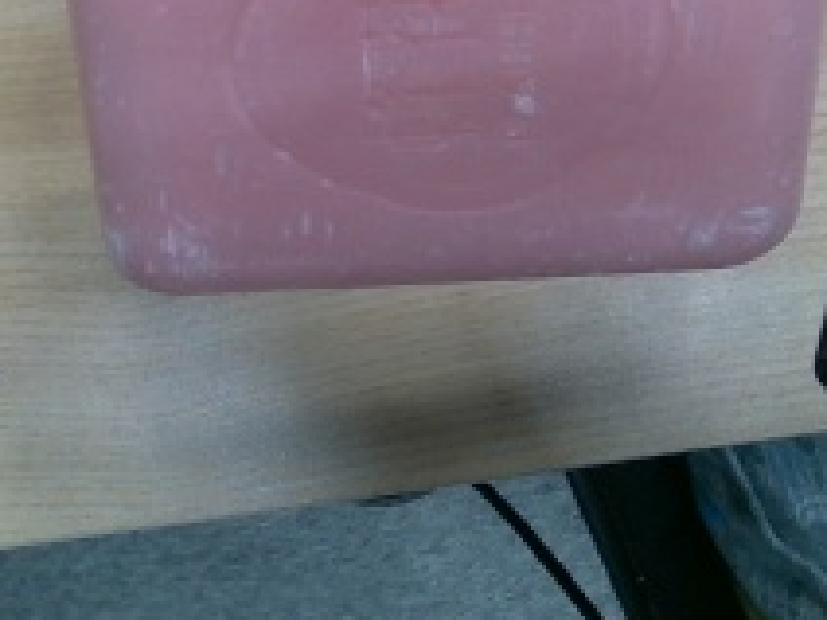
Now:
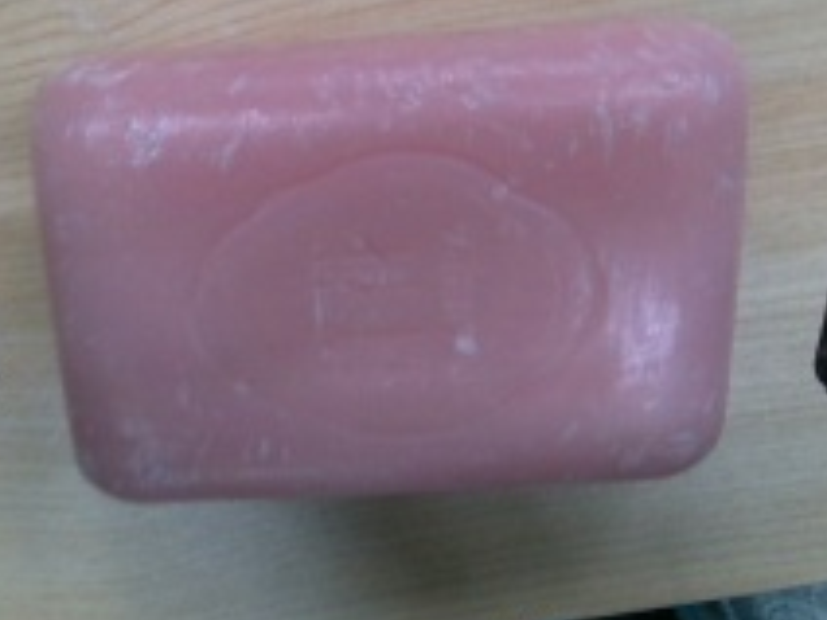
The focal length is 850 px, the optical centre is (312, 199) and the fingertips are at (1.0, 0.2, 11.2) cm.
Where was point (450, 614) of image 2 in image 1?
[492, 453]
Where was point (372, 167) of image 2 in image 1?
out of view
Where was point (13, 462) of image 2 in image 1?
[40, 289]
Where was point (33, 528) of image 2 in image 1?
[60, 360]
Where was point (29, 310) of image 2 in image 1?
[54, 122]
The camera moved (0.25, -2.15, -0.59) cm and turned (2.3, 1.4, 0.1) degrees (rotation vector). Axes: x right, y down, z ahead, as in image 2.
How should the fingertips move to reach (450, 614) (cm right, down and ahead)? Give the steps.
Same point in image 1: (492, 453)
Lens distortion: small
Without the rotation = (492, 453) rotated by (-2.3, -1.4, -0.1) degrees = (473, 489)
Parallax in y = 489 - 614 = -125 px
Pixels from centre = 489 - 199 = 290 px
Depth = (focal length × move down - pixels from centre × move ahead) / parallax = (850 × (-2.15) - 290 × (-0.59)) / (-125) = (-1827.5 - (-171.1)) / (-125) = -1656.4 / (-125) = 13.3 cm
Right of the camera = (x - centre x) × depth / focal length = (450 - 312) × 13.3 / 850 = 2.2 cm
Down from the camera = (y - centre y) × depth / focal length = (614 - 199) × 13.3 / 850 = 6.5 cm
Offset = (right, down, depth) - fingertips = (2.2, 6.5, 13.3) - (1.0, 0.2, 11.2) = (1.2, 6.3, 2.1) cm
Would closing now pinch that exact spot? no
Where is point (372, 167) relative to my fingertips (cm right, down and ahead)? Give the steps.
Same point in image 1: out of view, so can't triangulate
Depth by eye ≈ 8.7 cm
Right of the camera = (x - centre x) × depth / focal length = (372 - 312) × 8.7 / 850 = 0.6 cm
Down from the camera = (y - centre y) × depth / focal length = (167 - 199) × 8.7 / 850 = -0.3 cm
Offset = (right, down, depth) - fingertips = (0.6, -0.3, 8.7) - (1.0, 0.2, 11.2) = (-0.4, -0.5, -2.5) cm
Would closing now pinch that exact spot? maybe
